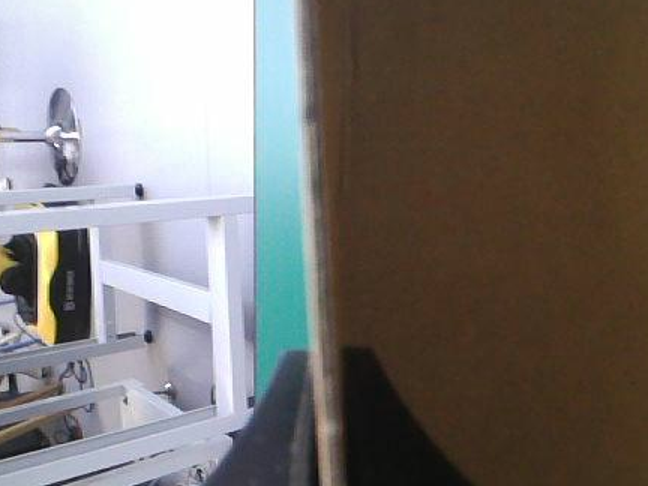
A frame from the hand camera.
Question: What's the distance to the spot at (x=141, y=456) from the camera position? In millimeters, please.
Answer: 1633 mm

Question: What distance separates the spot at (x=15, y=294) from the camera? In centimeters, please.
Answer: 325.2 cm

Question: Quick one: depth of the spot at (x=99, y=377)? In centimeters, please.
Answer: 303.1 cm

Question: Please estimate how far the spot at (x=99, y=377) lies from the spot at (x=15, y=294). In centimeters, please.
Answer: 58.2 cm

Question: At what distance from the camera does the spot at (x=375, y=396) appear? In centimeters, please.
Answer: 9.9 cm

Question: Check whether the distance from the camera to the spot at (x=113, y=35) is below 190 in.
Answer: yes

